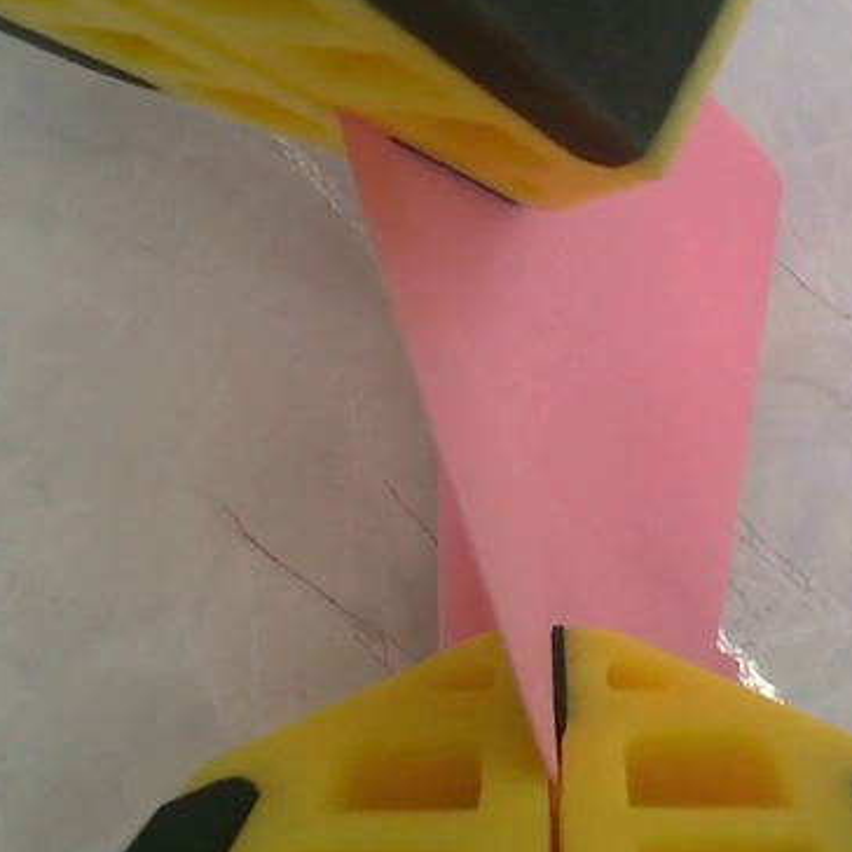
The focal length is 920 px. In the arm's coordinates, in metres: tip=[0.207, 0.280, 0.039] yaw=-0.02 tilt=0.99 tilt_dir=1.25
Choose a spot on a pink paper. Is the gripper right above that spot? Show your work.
Pink paper: at (583, 340)
Going straight down, the gripper lands at: (449, 707)
Error right in the picture ≈ 0.014 m
Error up in the picture ≈ 0.050 m
Picture right, in the arm's axes = (cos(yaw), sin(yaw)) = (cos(-0.02), sin(-0.02)) = (1.000, -0.020)
Picture up, in the arm's axes = (-sin(yaw), cos(yaw)) = (0.020, 1.000)
Move = error right × picture right + error up × picture up = 0.014 × (1.000, -0.020) + 0.050 × (0.020, 1.000) = (0.015, 0.050) m
New position = tip + move = (0.207, 0.280) + (0.015, 0.050) = (0.222, 0.330) m
Length of the move = √(0.015² + 0.050²) = 0.052 m
Lined up (within 0.02 m)? 0.052 ≥ 0.02, so no
